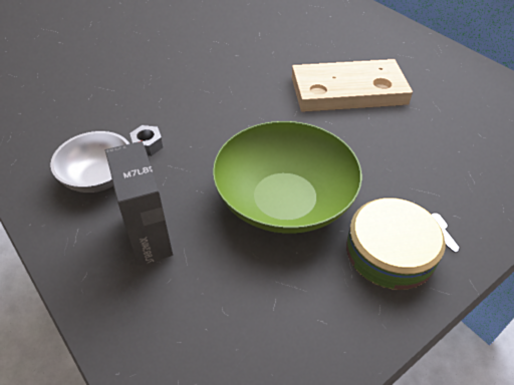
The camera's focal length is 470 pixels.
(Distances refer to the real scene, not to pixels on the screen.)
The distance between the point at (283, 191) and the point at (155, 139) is 159 mm.
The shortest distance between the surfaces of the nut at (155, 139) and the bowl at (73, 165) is 10 mm.
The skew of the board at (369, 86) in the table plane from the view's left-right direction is 6°.
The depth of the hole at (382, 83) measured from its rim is 10 mm.
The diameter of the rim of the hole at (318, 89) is 23 mm.
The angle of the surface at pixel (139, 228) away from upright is 0°.
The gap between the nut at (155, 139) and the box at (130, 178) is 77 mm.
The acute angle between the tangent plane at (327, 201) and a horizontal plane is 30°.
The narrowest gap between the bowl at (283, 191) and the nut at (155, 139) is 88 mm.
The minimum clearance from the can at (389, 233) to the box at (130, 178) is 165 mm.
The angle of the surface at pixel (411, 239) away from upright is 90°.
